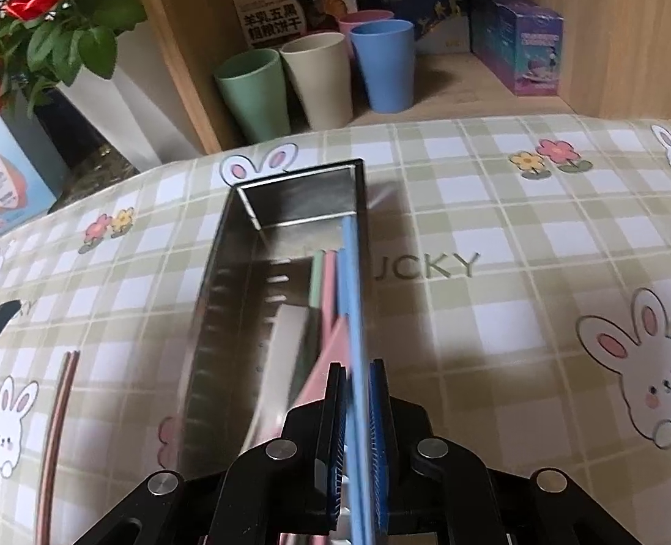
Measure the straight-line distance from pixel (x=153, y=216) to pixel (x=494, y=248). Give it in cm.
30 centimeters
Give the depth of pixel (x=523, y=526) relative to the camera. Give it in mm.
57 millimeters
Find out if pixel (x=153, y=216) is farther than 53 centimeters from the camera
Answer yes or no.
no
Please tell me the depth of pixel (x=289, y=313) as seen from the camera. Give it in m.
0.20 meters
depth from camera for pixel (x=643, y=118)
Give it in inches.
11 inches
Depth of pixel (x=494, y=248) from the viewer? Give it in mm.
229 millimeters
